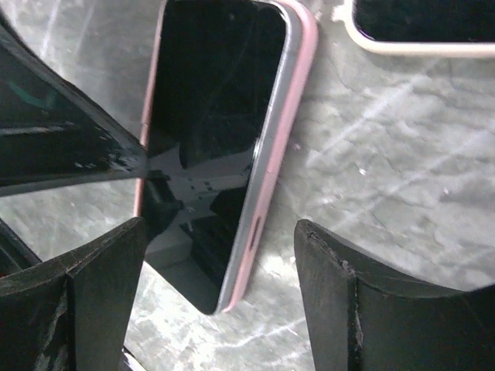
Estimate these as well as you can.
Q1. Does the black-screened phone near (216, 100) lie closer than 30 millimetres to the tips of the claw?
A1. no

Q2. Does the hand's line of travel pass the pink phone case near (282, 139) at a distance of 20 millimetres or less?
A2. no

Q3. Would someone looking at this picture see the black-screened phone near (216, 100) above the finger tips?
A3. yes

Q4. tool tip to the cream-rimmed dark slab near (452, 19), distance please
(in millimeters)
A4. ~110 millimetres

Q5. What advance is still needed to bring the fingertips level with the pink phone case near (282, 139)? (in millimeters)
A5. ~21 millimetres

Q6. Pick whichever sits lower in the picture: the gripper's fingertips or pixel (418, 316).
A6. pixel (418, 316)

